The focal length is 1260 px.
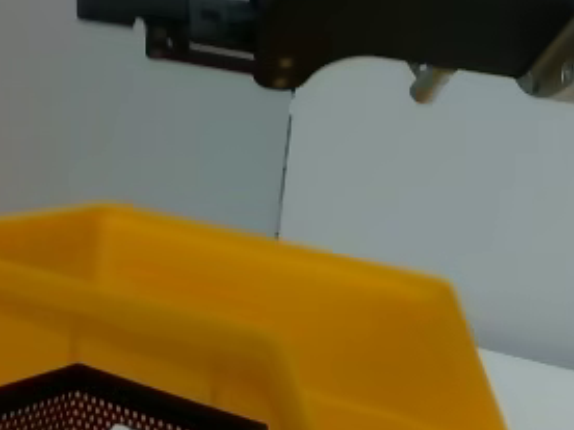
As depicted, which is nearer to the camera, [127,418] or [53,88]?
[127,418]

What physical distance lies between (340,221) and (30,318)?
519 millimetres

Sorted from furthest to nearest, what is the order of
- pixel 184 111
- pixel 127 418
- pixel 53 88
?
pixel 184 111
pixel 53 88
pixel 127 418

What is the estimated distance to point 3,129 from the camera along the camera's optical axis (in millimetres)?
660

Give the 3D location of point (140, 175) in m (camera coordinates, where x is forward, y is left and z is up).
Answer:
(0.789, 0.092, 0.025)

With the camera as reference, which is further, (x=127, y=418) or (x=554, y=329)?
(x=554, y=329)

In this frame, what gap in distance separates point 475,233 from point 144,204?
0.264 metres

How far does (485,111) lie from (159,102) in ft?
0.839

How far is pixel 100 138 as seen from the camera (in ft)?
2.439

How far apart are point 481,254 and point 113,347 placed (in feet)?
1.715

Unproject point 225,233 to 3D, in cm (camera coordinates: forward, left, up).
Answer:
(57.9, 2.8, -0.9)

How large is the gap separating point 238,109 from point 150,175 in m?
0.117

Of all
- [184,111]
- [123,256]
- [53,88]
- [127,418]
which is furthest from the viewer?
[184,111]

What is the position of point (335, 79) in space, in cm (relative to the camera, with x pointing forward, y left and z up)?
(95.6, -3.7, 10.3)

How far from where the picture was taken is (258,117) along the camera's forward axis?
924 mm

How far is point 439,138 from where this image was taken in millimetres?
933

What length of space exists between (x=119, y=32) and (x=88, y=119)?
0.057 metres

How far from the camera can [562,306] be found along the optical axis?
0.916m

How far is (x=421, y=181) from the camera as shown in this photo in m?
0.943

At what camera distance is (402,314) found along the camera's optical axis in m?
0.536

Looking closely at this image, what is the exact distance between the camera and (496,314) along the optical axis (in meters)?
0.935

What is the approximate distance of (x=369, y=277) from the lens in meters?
0.544

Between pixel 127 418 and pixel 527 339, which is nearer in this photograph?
pixel 127 418
